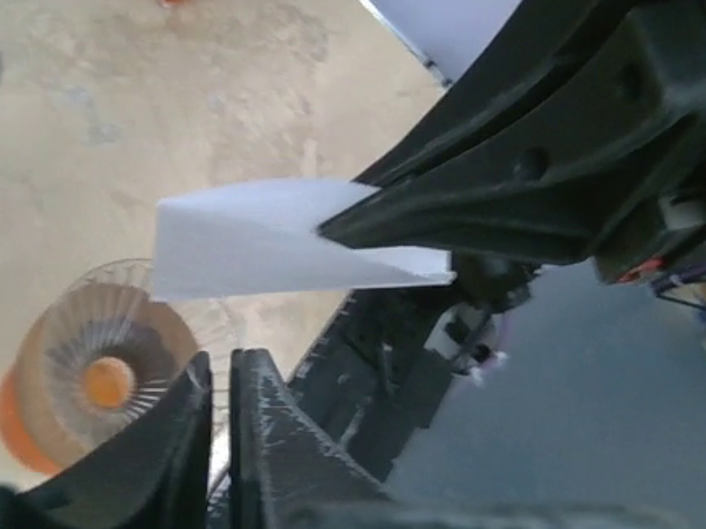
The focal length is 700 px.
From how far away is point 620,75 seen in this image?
0.455ft

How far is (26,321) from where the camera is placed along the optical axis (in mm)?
464

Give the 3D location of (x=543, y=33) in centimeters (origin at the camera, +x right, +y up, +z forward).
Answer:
(4.2, 5.2, 15.9)

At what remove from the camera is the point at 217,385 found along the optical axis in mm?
122

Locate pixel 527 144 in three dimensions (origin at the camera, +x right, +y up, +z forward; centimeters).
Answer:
(3.9, 2.8, 16.5)

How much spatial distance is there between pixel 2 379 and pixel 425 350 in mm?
358

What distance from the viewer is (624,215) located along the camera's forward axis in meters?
0.18

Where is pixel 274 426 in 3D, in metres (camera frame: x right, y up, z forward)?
(-0.012, -0.024, 0.102)

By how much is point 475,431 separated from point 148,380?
1.207 feet

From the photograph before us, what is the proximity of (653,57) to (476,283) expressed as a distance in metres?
0.43

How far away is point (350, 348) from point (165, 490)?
20.75 inches

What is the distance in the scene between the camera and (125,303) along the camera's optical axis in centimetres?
36.1

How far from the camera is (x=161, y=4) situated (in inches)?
24.14

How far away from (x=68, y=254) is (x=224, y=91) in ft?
0.71

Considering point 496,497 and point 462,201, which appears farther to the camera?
point 496,497

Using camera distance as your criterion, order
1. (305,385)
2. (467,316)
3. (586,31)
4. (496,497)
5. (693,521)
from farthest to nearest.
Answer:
(693,521)
(467,316)
(496,497)
(305,385)
(586,31)

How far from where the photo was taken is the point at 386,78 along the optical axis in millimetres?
744

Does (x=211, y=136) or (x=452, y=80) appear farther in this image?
(x=452, y=80)

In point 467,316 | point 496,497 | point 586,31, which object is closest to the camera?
point 586,31

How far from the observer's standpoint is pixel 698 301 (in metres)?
0.89

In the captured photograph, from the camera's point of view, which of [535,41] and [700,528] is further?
[700,528]

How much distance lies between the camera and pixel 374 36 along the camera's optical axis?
0.76m

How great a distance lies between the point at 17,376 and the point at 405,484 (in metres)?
0.35
